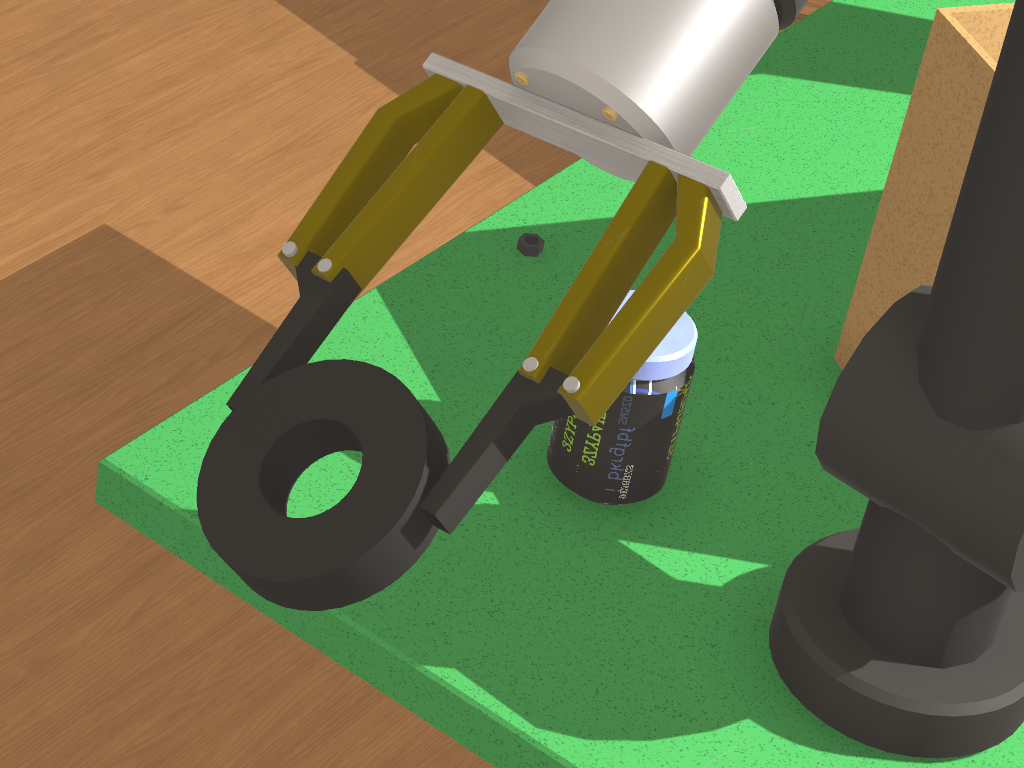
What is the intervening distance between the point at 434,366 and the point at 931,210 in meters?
0.266

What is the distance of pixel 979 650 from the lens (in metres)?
1.285

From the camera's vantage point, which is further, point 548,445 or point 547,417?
point 548,445

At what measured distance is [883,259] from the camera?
4.781 feet

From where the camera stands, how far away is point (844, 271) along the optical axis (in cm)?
158.4

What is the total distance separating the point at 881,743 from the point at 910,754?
0.047 ft

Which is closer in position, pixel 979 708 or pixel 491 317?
pixel 979 708

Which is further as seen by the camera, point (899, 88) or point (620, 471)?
point (899, 88)

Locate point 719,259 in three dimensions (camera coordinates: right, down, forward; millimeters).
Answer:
(116, -70, 1573)

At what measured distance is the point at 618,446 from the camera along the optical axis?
135.8 cm

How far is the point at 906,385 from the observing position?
1211 mm

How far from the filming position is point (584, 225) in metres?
1.578

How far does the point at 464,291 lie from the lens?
1.509 meters

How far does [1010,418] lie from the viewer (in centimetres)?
118.8

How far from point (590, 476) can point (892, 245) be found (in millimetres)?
210

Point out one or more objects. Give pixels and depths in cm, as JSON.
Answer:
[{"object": "nut", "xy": [530, 244], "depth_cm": 154.2}]

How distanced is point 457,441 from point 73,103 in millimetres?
1796

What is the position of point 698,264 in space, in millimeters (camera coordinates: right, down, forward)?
(53, -34, 790)
